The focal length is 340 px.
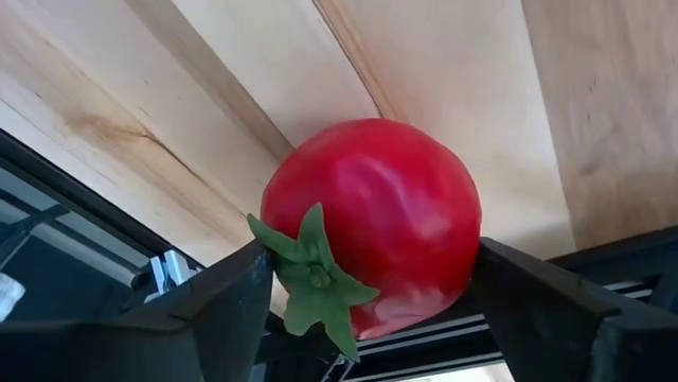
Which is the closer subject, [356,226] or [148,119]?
[356,226]

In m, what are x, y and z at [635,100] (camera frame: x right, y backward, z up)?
(0.097, -0.114, 0.031)

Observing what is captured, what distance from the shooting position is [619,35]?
0.10 metres

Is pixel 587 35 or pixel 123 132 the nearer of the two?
pixel 587 35

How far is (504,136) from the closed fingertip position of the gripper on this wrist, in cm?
6.4

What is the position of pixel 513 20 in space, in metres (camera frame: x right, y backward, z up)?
(0.048, -0.098, 0.050)

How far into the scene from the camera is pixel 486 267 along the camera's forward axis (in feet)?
0.31

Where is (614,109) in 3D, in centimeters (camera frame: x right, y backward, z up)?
(9.2, -11.7, 2.8)

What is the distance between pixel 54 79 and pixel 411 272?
0.434ft

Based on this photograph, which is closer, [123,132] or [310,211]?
[310,211]

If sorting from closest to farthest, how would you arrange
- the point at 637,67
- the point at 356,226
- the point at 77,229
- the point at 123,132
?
the point at 356,226
the point at 637,67
the point at 123,132
the point at 77,229

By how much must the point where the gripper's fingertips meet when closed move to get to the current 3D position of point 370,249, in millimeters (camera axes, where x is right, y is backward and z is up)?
(-4, 23, 4)

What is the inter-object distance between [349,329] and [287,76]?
80 mm

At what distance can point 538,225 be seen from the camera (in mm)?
158

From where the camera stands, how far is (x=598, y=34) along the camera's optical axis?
0.329ft

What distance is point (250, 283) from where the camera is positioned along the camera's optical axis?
8.1 cm

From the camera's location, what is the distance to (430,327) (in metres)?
0.19

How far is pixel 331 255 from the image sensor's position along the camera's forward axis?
0.09 m

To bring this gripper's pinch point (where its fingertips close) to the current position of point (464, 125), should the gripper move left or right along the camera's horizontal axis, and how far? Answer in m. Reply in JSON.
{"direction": "right", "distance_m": 0.032}

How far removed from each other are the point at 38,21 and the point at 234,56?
0.191ft

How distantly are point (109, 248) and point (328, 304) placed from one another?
140 mm

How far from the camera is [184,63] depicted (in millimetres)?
110

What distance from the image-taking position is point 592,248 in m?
0.17

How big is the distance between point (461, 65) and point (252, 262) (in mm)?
86

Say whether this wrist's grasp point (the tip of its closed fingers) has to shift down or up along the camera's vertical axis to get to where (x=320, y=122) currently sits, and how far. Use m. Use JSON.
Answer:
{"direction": "up", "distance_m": 0.044}

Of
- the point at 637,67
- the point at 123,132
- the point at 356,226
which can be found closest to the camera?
the point at 356,226

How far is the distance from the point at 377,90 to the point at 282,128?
1.47 inches
